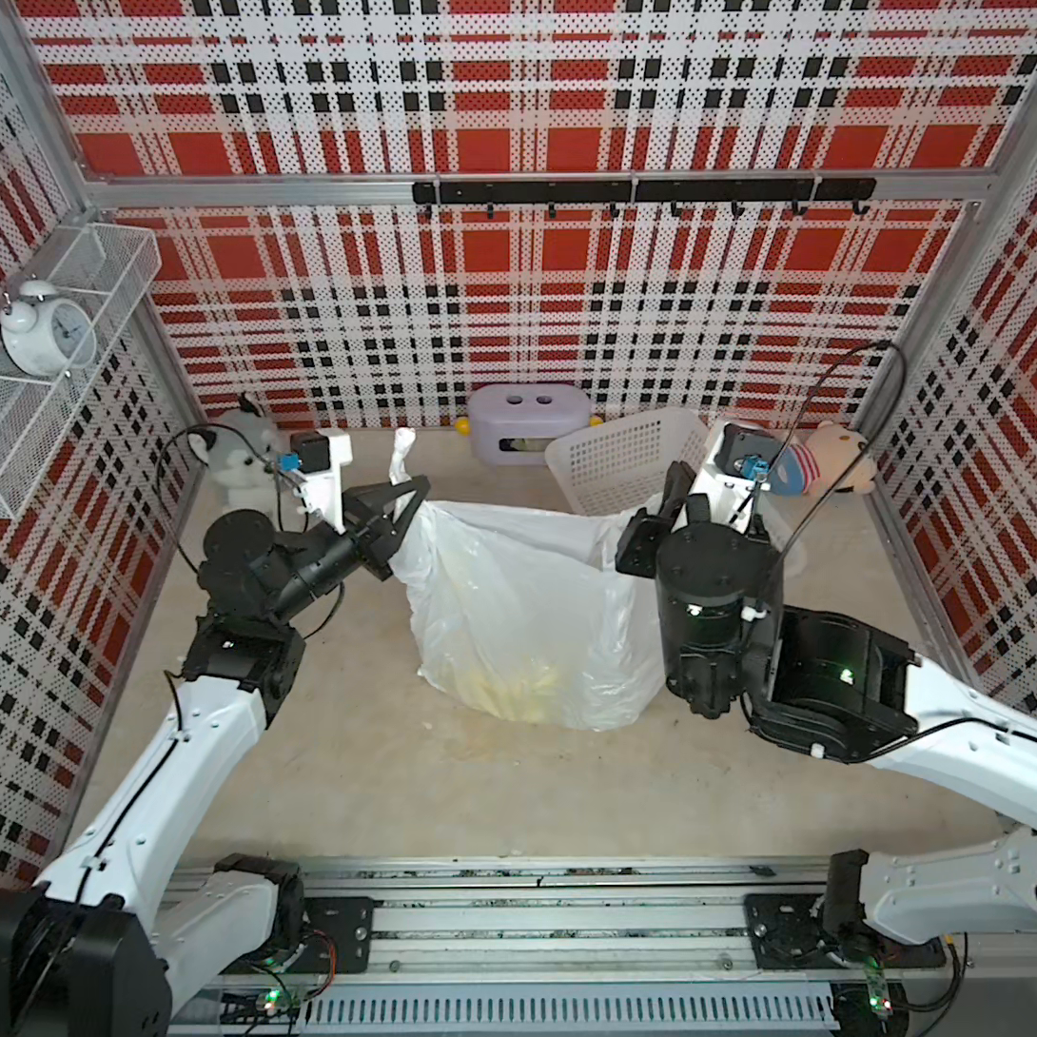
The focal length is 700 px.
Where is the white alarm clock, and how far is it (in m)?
(47, 334), 0.708 m
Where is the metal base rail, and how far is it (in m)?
(532, 954), 0.743 m
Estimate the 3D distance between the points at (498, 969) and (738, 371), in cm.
95.1
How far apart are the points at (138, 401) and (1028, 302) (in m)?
1.259
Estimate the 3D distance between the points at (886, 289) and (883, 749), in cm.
88.2
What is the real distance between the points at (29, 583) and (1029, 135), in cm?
132.6
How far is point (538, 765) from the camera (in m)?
0.869
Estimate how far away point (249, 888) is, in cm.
62.0
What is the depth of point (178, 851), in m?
0.470
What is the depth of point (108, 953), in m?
0.382
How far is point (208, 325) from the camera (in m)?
1.099
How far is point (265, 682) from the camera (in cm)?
56.7
